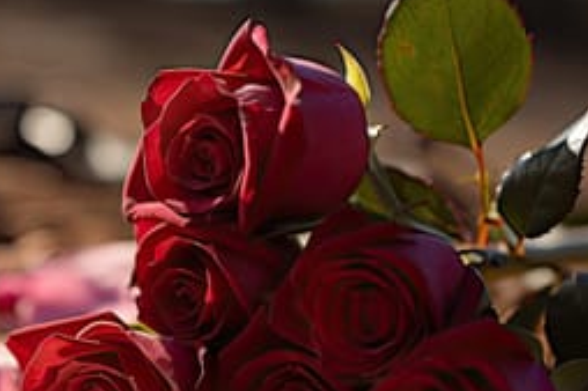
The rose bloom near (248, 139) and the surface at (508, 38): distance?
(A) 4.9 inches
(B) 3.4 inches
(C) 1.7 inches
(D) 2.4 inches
B

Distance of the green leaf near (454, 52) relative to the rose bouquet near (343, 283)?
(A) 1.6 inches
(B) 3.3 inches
B

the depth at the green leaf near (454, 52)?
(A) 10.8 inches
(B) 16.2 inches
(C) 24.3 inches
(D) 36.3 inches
C

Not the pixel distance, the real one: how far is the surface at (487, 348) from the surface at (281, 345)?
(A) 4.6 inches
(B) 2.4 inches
B

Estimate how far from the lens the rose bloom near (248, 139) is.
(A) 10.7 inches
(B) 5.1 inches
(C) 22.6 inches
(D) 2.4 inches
C

